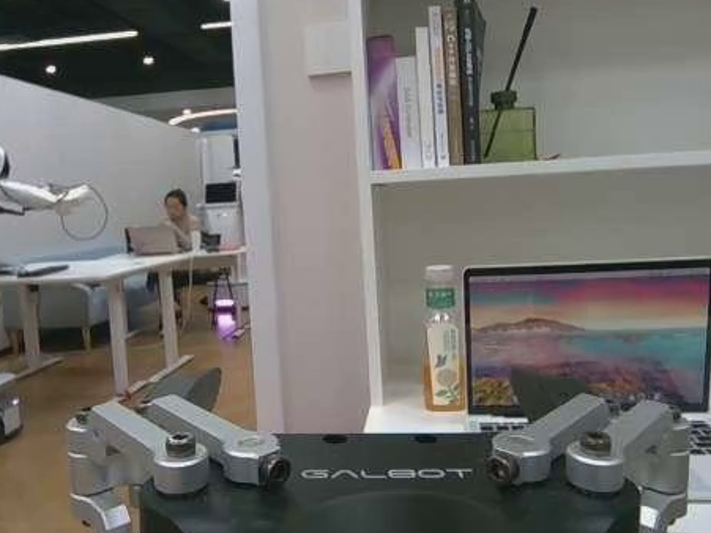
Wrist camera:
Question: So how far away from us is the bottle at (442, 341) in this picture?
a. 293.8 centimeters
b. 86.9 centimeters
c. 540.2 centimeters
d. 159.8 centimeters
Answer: b. 86.9 centimeters

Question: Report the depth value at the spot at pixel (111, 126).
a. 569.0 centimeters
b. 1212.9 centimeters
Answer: a. 569.0 centimeters

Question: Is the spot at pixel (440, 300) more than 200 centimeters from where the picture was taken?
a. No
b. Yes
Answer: a. No

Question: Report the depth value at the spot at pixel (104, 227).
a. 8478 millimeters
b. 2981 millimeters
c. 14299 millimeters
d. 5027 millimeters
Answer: d. 5027 millimeters

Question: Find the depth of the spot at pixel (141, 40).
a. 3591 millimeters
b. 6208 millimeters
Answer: b. 6208 millimeters

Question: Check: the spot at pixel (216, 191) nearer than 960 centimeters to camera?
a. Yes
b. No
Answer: a. Yes

